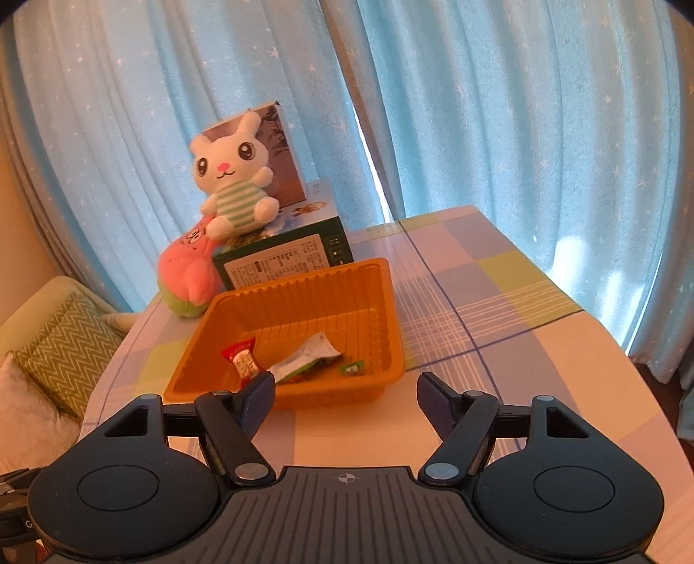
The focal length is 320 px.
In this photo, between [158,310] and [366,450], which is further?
[158,310]

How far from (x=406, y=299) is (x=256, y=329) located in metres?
0.230

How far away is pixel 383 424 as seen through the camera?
311mm

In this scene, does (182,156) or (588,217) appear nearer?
(588,217)

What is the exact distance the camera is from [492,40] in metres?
0.456

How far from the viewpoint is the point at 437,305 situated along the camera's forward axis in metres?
0.429

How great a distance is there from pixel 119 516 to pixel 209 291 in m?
0.518

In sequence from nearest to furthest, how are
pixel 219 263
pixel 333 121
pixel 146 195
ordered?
pixel 219 263
pixel 333 121
pixel 146 195

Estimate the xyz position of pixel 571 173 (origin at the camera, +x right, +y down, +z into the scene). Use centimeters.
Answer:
(53.5, -30.0, 58.6)

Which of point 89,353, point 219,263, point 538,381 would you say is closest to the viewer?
point 538,381

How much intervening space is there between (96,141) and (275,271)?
91.2 centimetres

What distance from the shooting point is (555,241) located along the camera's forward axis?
687 millimetres

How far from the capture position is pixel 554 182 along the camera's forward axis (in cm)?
58.6

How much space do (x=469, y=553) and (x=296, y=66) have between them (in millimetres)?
706

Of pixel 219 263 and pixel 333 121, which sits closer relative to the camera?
pixel 219 263

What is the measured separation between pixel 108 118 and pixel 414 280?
1.008 metres

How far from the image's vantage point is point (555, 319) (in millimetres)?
343

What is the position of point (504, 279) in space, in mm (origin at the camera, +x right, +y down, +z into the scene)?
(229, -31, 429)

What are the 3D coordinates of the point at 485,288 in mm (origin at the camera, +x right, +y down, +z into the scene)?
(197, -17, 426)

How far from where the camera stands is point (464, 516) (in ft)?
0.143

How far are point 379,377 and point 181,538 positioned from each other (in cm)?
24.7

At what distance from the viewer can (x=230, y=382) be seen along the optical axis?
40.9 cm

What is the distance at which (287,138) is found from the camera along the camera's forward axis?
491 millimetres
